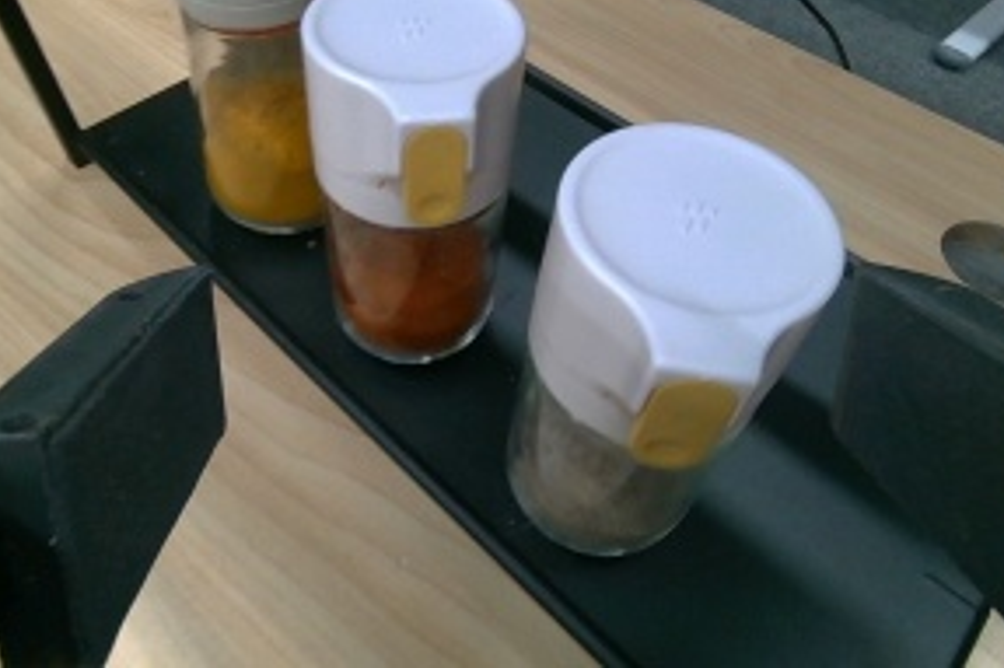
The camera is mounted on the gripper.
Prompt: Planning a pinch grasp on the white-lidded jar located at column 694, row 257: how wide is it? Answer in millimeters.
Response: roughly 51 millimeters

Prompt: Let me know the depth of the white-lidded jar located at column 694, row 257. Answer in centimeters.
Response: It's 15.0 centimeters away.

